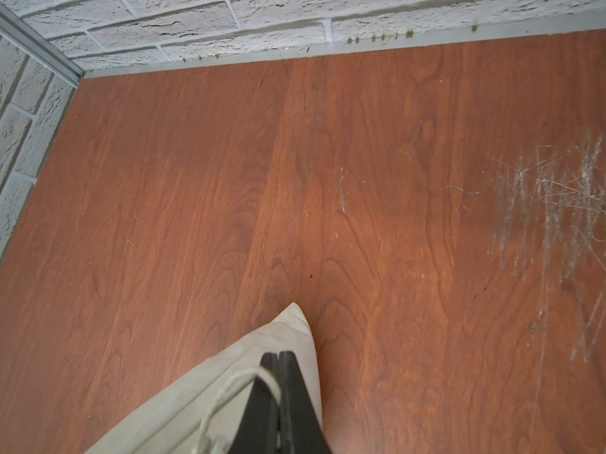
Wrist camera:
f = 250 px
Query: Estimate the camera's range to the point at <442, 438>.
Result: Maybe 22.5cm.
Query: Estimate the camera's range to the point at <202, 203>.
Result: Maybe 35.0cm.
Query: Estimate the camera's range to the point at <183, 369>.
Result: Maybe 29.3cm.
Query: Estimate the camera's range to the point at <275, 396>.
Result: Maybe 7.3cm.
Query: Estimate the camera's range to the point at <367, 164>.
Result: Maybe 30.3cm.
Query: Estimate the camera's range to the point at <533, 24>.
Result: Maybe 30.3cm.
